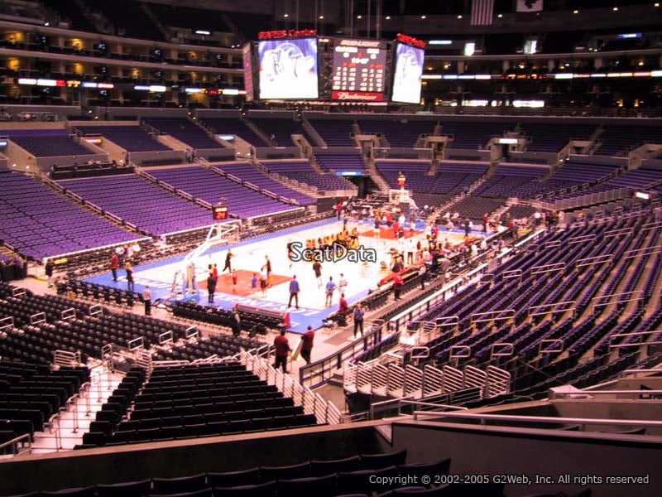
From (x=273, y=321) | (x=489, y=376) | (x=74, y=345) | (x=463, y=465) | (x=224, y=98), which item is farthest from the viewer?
(x=224, y=98)

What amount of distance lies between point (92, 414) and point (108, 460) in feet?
21.2

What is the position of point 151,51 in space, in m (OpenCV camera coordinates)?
(-16.25, -17.75, 51.41)

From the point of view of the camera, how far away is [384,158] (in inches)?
2213

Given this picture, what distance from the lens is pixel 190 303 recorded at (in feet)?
68.6

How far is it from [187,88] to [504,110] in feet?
100

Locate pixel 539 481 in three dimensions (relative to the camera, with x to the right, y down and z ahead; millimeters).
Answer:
(1662, 1853, 4527)

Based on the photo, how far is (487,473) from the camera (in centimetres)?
494

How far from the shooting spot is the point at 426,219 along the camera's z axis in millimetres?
43688

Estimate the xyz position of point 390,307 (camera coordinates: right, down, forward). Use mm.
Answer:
(2343, 2311, 22234)

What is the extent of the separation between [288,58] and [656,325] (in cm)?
2473

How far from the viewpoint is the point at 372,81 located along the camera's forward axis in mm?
32656

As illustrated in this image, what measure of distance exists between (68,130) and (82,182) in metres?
7.50

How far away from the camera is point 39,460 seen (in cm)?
535

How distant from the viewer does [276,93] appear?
32.2 meters

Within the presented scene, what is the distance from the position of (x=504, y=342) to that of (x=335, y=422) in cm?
522

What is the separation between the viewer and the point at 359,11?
60.7 metres

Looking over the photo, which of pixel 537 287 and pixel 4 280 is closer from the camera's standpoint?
pixel 537 287

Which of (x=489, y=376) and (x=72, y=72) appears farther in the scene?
(x=72, y=72)

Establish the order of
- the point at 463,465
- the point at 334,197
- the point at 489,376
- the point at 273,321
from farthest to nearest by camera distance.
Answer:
the point at 334,197, the point at 273,321, the point at 489,376, the point at 463,465

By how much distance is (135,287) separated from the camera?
25.2 metres

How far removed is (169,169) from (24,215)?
1407 cm

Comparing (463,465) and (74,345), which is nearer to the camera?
(463,465)
